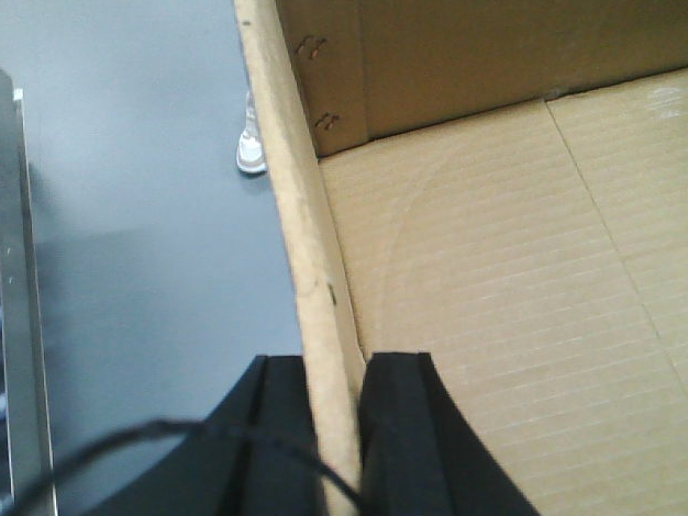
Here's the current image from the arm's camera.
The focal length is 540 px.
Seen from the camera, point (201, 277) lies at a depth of 1069 mm.
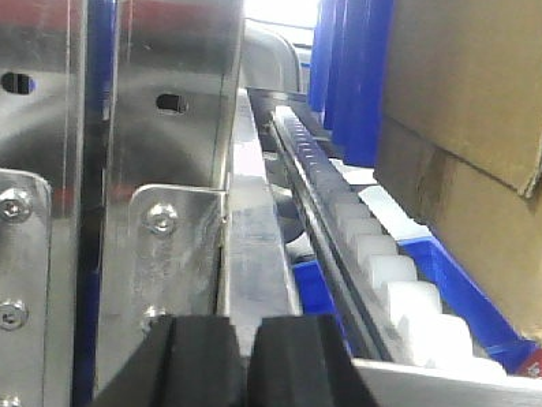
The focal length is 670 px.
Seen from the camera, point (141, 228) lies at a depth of 274 mm.
